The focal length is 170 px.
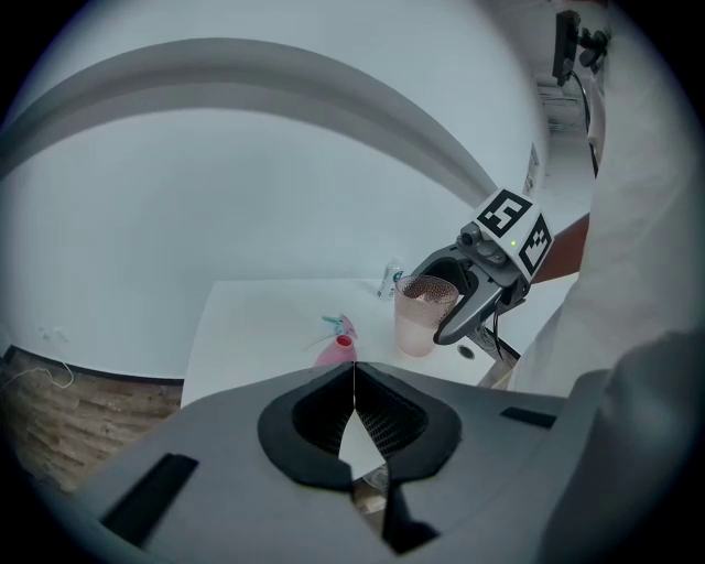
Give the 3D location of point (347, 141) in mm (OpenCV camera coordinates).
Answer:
(-25, -527, 515)

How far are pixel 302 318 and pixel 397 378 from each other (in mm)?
409

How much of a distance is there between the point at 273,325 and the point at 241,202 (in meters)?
0.422

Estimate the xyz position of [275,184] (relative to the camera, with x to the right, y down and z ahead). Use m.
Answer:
(-0.267, -0.332, 0.489)

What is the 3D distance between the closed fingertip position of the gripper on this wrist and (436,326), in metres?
0.110

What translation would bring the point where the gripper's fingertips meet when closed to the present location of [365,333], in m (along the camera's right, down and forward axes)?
(0.023, 0.094, 0.353)

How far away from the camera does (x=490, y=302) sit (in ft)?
0.497

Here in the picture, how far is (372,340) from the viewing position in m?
0.442

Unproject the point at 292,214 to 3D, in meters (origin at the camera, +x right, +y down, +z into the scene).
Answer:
(-0.225, -0.246, 0.561)

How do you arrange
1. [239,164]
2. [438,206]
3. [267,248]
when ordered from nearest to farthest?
[239,164]
[267,248]
[438,206]

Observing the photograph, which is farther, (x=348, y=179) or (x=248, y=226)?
(x=348, y=179)

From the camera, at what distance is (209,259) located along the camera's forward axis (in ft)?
1.612

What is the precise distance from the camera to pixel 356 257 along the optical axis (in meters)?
0.766

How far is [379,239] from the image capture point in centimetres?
78.0

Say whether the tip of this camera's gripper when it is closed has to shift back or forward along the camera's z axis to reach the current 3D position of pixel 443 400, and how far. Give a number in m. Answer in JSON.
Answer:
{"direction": "back", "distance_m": 0.056}

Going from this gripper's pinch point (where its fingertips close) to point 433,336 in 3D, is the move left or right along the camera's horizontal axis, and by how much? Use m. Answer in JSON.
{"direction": "right", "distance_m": 0.084}

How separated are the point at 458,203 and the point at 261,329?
4.042ft

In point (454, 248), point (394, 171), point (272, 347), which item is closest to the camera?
point (454, 248)

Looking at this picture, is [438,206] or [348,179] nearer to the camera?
[348,179]

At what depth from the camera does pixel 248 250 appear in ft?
1.789

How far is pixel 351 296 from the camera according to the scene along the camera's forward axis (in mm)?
623

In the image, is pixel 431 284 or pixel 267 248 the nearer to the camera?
pixel 431 284

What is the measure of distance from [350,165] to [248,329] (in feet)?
2.141

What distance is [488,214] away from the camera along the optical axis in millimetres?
161

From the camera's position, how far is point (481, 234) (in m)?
0.170

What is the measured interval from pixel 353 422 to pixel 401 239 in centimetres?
80.1

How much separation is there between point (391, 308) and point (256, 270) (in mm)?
540
